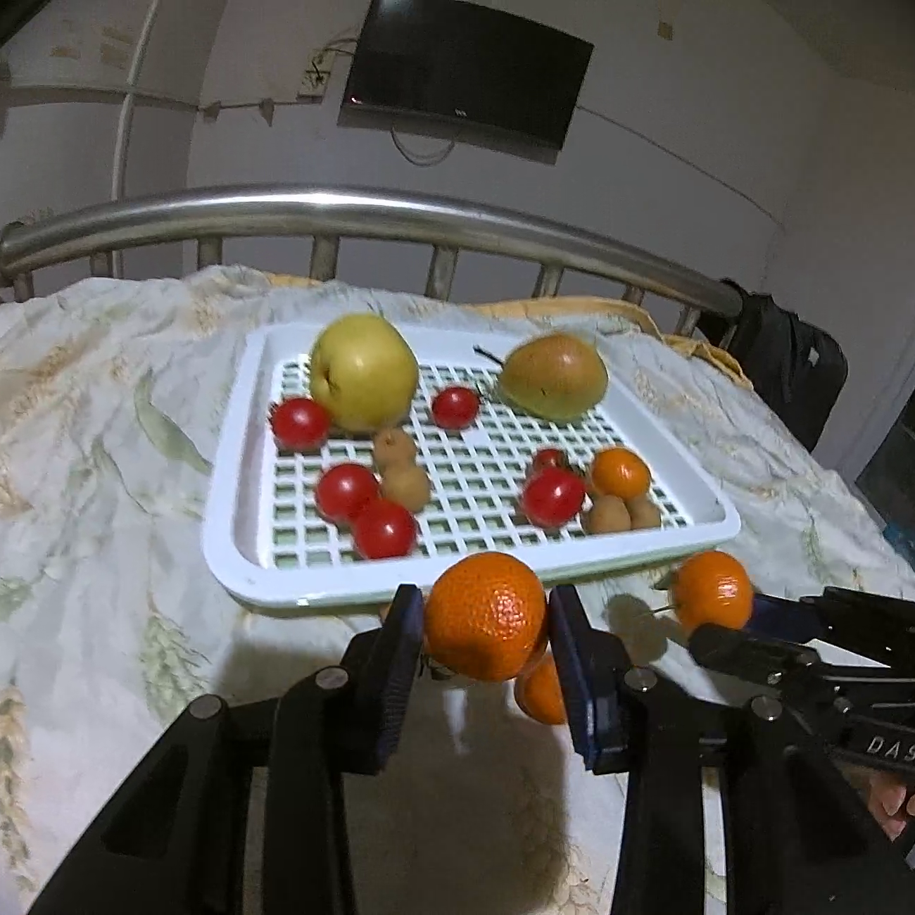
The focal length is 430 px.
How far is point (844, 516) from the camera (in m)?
0.386
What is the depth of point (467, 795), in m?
0.131
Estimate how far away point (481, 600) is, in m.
0.113
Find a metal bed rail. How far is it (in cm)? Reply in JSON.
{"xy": [348, 210], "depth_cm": 37.1}
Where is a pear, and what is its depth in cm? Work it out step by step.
Position in the image: (552, 378)
Edge pixels: (503, 359), (606, 392)
Size in pixels = sqrt((606 - 503)^2 + (392 - 359)^2) = 108 px
Physical size ≈ 8.1 cm
Distance = focal length * physical size / size in pixels = 430 * 8.1 / 108 = 32.2 cm
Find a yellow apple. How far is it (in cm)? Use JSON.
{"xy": [362, 370], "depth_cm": 22.2}
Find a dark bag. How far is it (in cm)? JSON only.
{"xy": [785, 367], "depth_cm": 67.3}
